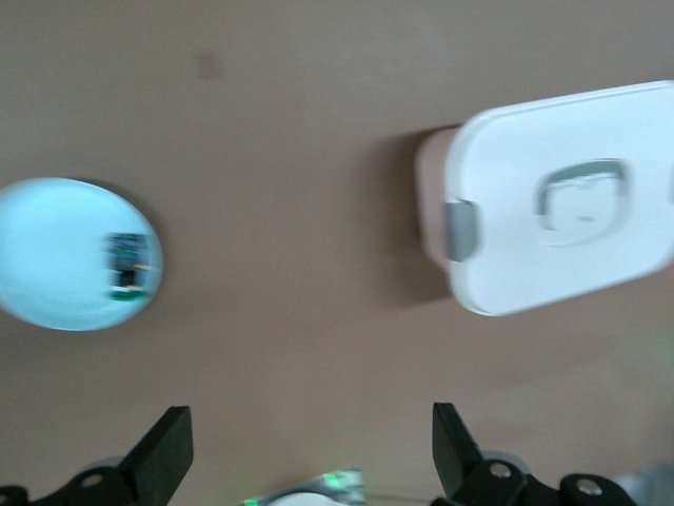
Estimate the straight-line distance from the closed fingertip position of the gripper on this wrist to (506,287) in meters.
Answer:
0.370

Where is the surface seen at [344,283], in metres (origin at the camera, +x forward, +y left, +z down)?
(0.590, -0.006, 0.037)

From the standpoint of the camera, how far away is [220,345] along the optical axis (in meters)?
0.571

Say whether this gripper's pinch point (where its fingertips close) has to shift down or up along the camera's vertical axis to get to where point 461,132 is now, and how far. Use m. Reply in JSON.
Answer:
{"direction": "up", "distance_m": 0.190}

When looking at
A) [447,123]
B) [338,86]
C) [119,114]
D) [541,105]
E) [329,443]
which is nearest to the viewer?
[541,105]

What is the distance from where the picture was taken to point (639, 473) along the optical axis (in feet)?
2.927

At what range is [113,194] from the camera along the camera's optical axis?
0.474m

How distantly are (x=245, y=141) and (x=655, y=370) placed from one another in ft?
2.904

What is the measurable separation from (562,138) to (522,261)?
14.0 cm

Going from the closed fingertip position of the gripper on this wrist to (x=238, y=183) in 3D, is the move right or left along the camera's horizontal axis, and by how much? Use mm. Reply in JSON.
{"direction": "left", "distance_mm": 118}

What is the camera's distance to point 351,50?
0.502m

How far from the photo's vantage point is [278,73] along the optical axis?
1.607 ft

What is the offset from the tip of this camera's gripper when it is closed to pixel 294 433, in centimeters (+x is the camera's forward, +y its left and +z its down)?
(47.9, 6.3, 21.6)

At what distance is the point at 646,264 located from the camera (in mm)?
515

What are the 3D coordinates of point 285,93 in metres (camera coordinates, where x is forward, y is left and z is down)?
(0.498, 0.067, -0.201)

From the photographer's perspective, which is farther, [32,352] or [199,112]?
[32,352]

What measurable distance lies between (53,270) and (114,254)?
8.2 cm

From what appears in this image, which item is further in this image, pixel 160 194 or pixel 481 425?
pixel 481 425

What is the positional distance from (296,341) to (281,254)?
13.4cm

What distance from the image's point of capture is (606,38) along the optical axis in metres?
0.578

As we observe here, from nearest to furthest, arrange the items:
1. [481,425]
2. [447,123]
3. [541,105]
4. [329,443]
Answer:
[541,105]
[447,123]
[329,443]
[481,425]

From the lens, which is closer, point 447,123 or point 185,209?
point 185,209

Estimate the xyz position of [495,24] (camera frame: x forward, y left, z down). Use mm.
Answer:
(536, -205, -308)

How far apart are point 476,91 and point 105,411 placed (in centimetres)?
67.3

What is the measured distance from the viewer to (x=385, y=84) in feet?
1.720

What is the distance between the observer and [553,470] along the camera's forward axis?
818mm

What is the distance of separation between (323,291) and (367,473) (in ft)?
1.157
